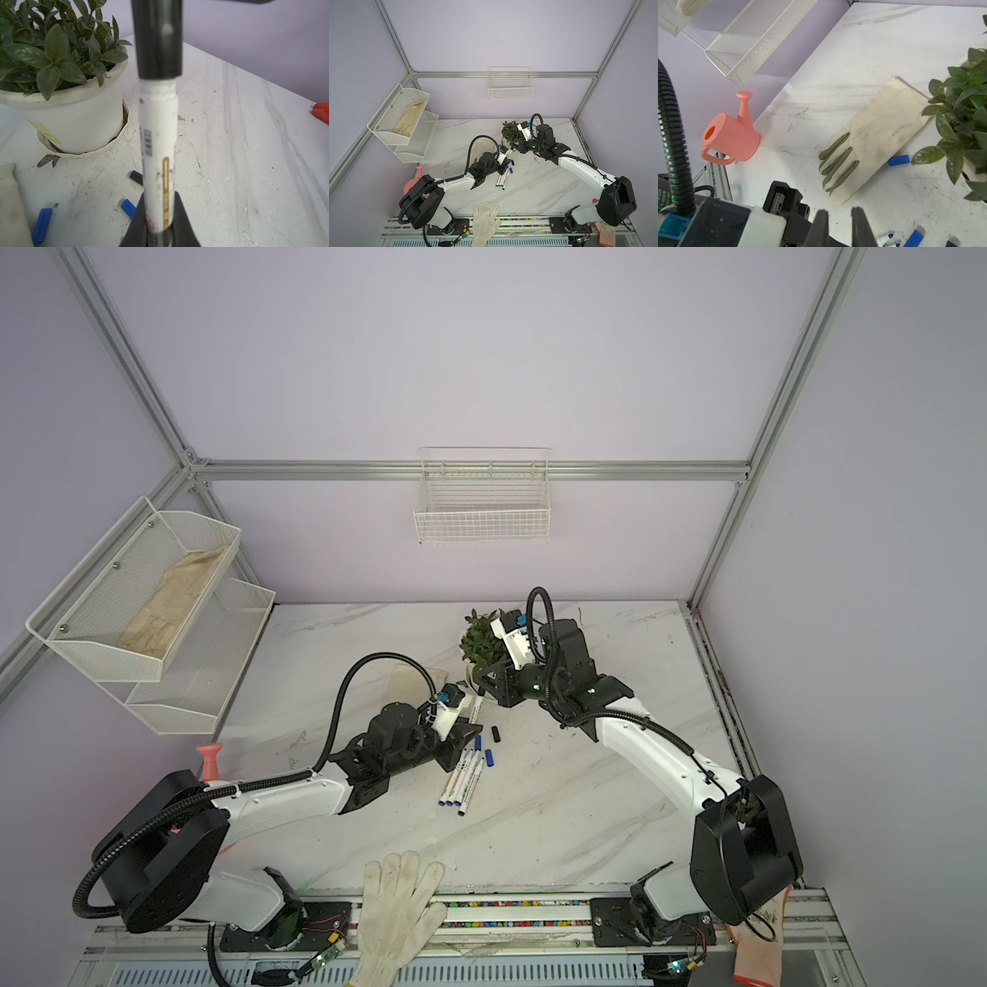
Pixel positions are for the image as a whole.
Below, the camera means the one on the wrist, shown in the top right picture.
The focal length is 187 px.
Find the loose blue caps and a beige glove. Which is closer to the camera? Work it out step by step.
Loose blue caps: pixel (913, 243), depth ≈ 25.3 cm
Beige glove: pixel (878, 135), depth ≈ 35.6 cm
Comparison: 25.3 < 35.6
Closer: loose blue caps
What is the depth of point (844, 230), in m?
0.32
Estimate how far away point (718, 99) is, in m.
0.59
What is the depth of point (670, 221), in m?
0.10
